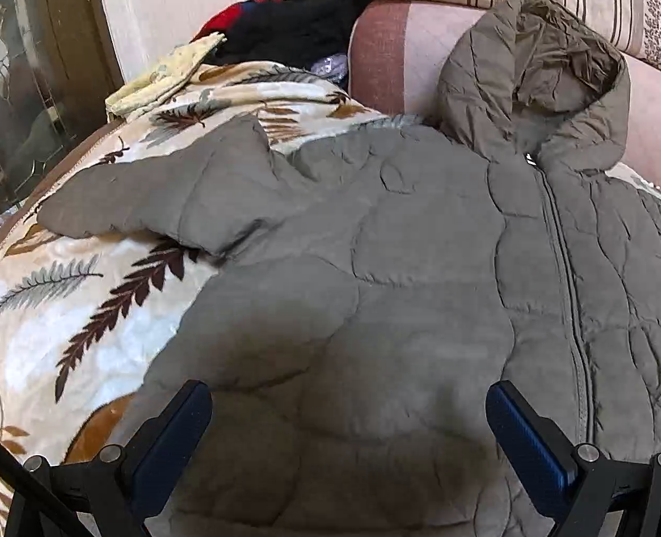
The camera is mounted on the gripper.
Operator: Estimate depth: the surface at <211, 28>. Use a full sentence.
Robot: The depth of the surface at <211, 28> is 0.607 meters.
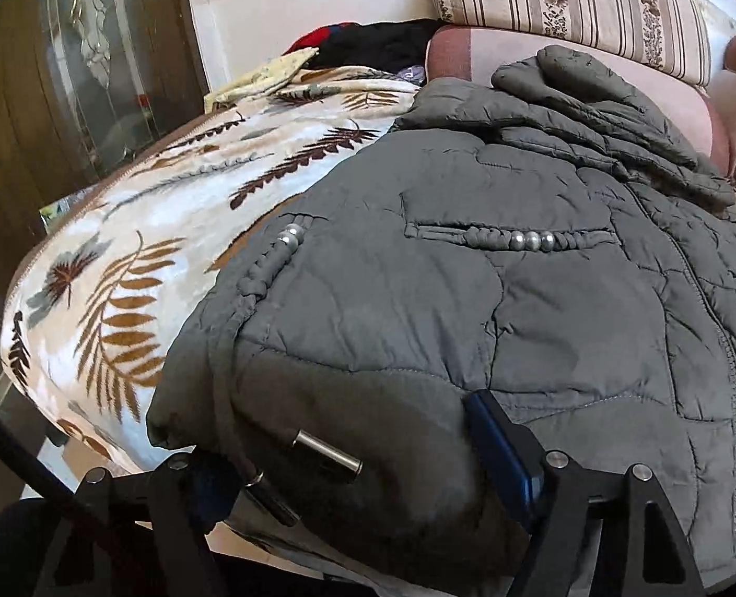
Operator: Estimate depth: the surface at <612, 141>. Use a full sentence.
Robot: The depth of the surface at <612, 141> is 0.224 meters.
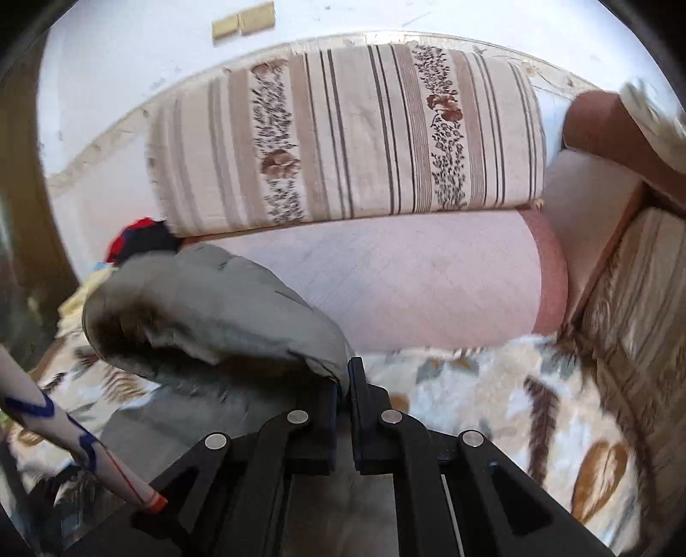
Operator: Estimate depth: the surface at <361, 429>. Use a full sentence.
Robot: The depth of the surface at <361, 429> is 0.077 meters.
